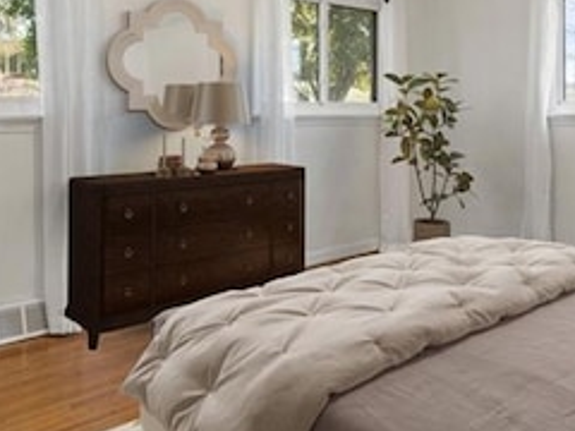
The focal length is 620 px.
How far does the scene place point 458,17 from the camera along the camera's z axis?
16.2 ft

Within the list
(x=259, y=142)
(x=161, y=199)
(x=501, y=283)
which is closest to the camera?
(x=501, y=283)

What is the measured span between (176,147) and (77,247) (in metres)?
0.92

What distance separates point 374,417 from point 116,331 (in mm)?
2460

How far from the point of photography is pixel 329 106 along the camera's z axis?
4.87m

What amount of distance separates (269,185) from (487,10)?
2.39 meters

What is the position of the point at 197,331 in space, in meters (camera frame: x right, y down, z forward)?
(-0.26, 0.33, 1.99)

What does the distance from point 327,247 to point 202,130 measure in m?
1.46

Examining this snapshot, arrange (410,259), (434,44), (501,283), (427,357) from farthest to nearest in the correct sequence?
(434,44) > (410,259) > (501,283) > (427,357)

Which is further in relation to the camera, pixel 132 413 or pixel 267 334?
pixel 132 413

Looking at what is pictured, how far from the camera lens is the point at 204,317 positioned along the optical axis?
6.70 ft

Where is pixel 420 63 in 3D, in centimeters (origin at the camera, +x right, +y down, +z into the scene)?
(119, -137, 533)

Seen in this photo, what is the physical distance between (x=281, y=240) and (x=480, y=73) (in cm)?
223

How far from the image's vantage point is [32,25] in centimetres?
344

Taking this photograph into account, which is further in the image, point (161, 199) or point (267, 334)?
point (161, 199)

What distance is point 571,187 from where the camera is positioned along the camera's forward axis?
4.40 meters

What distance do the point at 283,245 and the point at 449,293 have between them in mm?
2116

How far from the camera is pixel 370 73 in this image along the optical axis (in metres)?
5.14

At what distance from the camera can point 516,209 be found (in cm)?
478

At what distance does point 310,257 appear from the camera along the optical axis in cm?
489

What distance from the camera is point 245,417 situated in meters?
1.59

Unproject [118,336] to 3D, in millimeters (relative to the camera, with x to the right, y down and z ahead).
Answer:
(-883, 605, 3591)
